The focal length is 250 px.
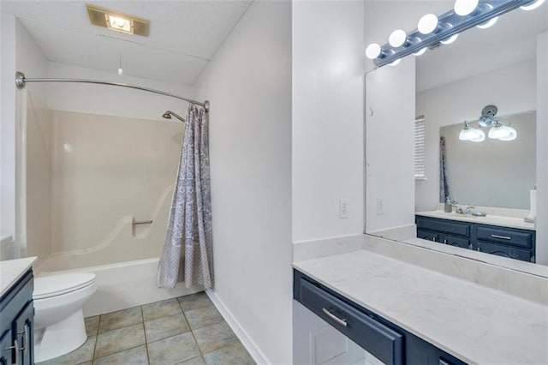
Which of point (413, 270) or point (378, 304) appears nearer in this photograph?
point (378, 304)

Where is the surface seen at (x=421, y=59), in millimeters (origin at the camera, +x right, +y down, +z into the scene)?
(758, -631, 1298)

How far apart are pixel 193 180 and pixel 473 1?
7.18ft

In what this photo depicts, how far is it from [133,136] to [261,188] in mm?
2151

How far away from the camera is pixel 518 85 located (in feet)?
3.24

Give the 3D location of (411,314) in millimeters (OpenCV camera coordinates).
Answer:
(435, 418, 800)

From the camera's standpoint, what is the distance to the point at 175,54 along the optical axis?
237 cm

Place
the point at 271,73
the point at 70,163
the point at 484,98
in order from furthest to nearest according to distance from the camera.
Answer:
the point at 70,163, the point at 271,73, the point at 484,98

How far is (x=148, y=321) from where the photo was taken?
2098 millimetres

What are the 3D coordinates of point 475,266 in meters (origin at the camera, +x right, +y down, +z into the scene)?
(0.83, 0.35, 1.04)

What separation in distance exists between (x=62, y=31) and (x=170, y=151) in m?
1.46

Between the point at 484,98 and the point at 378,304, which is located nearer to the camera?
the point at 378,304

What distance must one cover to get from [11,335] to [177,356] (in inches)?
38.2

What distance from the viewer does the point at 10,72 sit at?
5.82 ft

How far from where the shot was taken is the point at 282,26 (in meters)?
1.35

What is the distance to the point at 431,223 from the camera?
1.26 metres

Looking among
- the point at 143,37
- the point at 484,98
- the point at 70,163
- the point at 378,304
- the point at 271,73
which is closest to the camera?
the point at 378,304

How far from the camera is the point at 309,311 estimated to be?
1.29m

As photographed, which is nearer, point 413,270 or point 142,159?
point 413,270

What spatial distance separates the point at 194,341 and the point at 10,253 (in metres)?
1.44

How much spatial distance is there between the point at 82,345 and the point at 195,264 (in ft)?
3.14

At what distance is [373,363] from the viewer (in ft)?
5.09

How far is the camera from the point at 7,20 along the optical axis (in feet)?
5.82
